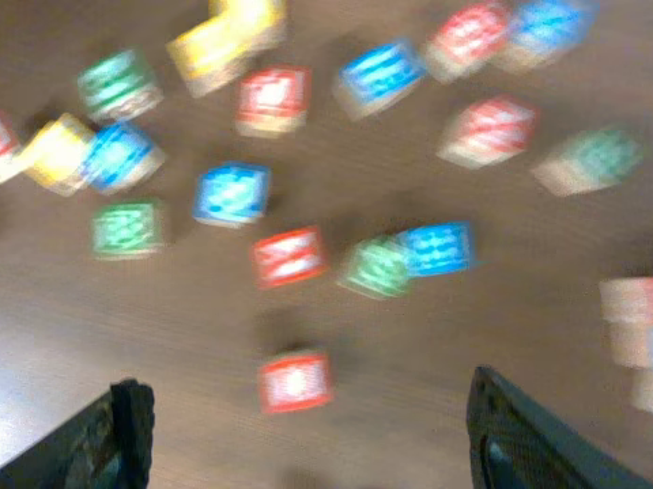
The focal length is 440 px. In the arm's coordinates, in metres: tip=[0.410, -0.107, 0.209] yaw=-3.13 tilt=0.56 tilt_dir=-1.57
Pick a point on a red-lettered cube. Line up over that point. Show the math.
Red-lettered cube: at (293, 375)
Where the gripper would land: (291, 325)
Offset right in the image ≈ 0.002 m
Offset up in the image ≈ -0.030 m
Image right, in the arm's axes = (cos(yaw), sin(yaw)) = (cos(-3.13), sin(-3.13)) = (-1.000, -0.012)
Image up, in the arm's axes = (-sin(yaw), cos(yaw)) = (0.012, -1.000)
Move = offset right × image right + offset up × image up = 0.002 × (-1.000, -0.012) + (-0.030) × (0.012, -1.000) = (-0.002, 0.030) m
New position = tip + move = (0.410, -0.107) + (-0.002, 0.030) = (0.408, -0.077) m
Length of the move = √((-0.002)² + 0.030²) = 0.030 m
Lined up already (within 0.02 m)? 0.030 ≥ 0.02, so no
